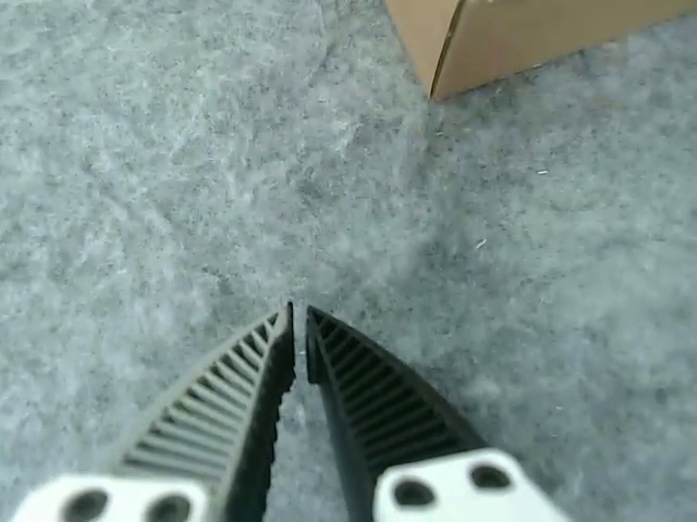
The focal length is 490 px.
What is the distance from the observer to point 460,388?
0.172 metres

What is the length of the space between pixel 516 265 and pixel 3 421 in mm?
194

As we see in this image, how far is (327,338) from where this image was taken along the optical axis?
0.399 feet

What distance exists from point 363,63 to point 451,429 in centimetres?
15.4

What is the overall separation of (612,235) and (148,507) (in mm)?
171

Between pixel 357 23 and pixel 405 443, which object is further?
pixel 357 23

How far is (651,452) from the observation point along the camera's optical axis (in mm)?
165

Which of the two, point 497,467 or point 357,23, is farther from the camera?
point 357,23

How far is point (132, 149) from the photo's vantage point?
194 mm

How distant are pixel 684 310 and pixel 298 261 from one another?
0.138m

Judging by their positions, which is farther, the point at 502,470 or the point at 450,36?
the point at 450,36

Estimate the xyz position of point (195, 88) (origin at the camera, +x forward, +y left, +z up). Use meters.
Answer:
(0.198, 0.061, 0.071)

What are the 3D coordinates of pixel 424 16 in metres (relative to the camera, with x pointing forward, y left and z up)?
(0.170, -0.027, 0.086)

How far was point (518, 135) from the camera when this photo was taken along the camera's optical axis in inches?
7.42

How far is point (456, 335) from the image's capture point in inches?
6.89

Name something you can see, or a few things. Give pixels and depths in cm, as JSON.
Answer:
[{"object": "cardboard box", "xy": [523, 38], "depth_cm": 17.2}]

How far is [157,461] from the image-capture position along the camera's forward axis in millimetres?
85

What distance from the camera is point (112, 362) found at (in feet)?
0.586
